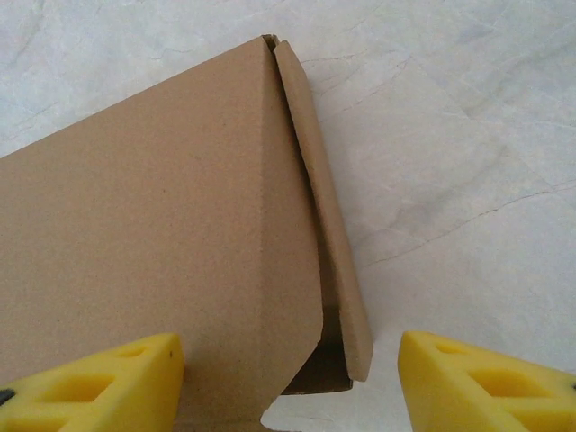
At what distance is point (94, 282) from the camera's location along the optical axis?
13.5cm

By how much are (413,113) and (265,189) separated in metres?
0.090

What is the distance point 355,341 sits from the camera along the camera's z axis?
0.136 meters

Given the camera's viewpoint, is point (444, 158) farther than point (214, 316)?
Yes

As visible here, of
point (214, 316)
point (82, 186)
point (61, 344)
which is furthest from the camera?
point (82, 186)

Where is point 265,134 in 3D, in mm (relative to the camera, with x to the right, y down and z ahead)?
(-6, -30, 127)

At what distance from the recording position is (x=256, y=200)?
116 millimetres

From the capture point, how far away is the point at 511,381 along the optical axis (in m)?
0.070

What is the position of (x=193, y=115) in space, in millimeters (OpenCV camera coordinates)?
(-37, -41, 143)

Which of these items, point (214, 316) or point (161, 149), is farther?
point (161, 149)

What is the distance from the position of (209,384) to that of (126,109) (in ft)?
0.424

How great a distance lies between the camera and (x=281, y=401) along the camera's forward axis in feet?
0.628

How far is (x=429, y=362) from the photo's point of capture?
75 millimetres

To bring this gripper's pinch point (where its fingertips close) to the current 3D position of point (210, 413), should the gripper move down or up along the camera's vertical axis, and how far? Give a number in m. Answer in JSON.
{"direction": "down", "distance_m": 0.018}

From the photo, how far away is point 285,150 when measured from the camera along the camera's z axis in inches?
5.41

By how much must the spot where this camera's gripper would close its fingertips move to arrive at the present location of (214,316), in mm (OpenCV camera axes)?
(-22, -5, 14)

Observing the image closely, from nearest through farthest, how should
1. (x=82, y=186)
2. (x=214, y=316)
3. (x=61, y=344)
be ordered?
(x=214, y=316), (x=61, y=344), (x=82, y=186)

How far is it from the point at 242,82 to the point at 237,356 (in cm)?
10.0

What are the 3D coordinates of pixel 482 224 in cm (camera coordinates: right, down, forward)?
(8.8, 0.3, 15.5)

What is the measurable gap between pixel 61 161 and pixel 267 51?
0.375 feet

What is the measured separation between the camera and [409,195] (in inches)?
6.52

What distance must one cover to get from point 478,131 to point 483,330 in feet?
0.289

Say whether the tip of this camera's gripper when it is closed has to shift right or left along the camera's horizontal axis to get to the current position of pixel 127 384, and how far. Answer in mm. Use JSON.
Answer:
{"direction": "left", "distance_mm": 31}

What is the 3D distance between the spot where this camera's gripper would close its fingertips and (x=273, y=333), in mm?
12

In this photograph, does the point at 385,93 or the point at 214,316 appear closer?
the point at 214,316

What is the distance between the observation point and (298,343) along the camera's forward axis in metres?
0.113

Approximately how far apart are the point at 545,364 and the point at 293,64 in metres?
0.165
